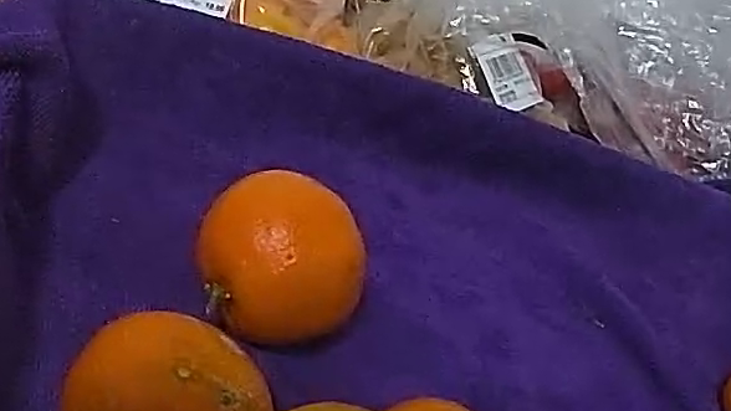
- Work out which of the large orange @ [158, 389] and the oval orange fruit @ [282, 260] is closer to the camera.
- The large orange
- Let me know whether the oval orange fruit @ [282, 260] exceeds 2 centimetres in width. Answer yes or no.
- Yes
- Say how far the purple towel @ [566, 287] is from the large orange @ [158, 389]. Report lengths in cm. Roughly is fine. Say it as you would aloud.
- Eighteen centimetres
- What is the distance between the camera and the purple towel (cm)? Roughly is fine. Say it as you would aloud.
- Twenty-seven centimetres
